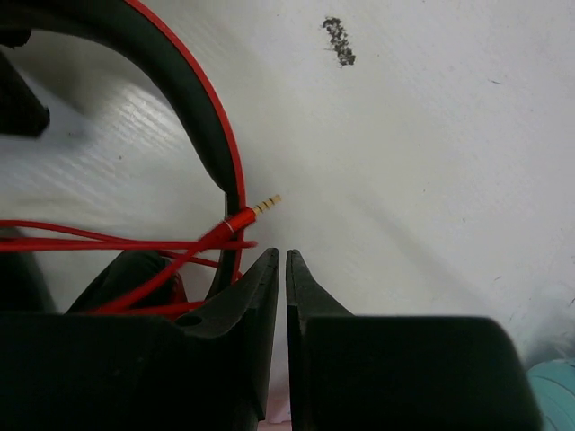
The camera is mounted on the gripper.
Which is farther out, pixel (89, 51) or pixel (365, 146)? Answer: Pixel (365, 146).
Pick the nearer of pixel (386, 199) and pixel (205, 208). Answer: Pixel (205, 208).
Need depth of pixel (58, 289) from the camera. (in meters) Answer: About 0.180 m.
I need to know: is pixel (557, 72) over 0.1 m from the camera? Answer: Yes.
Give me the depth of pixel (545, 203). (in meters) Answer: About 0.266 m.
